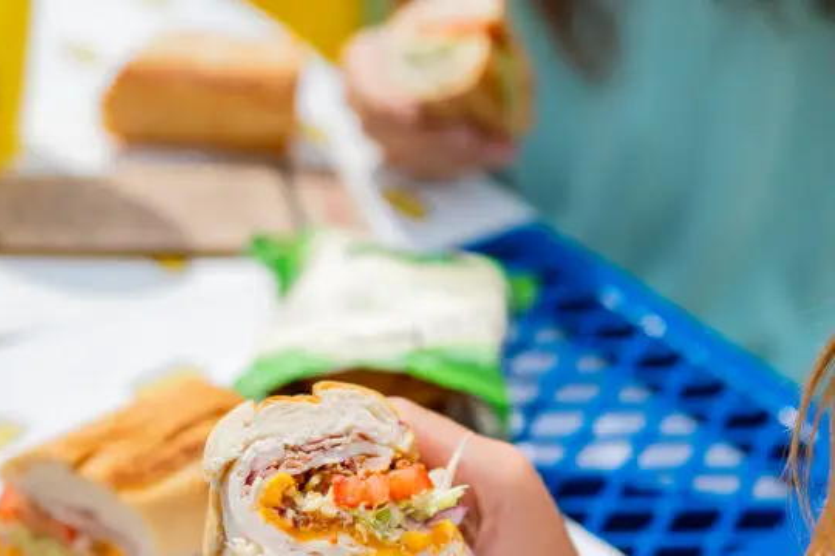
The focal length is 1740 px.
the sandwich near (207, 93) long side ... 0.14 m
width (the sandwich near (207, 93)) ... 0.08 m
